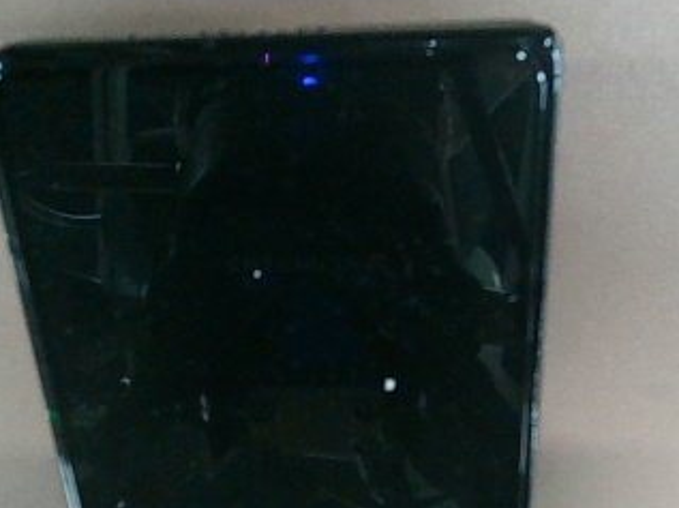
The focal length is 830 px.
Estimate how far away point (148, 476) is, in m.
0.120
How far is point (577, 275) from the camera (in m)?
0.158
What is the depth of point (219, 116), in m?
0.099
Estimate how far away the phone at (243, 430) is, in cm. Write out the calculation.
Actual size ≈ 6.8 cm
Opposite edges: (54, 430), (534, 430)
Size in the image = 534 - 54 = 480 px
Distance from the camera = focal length × actual size / size in the image = 830 × 6.8 / 480 = 11.8 cm
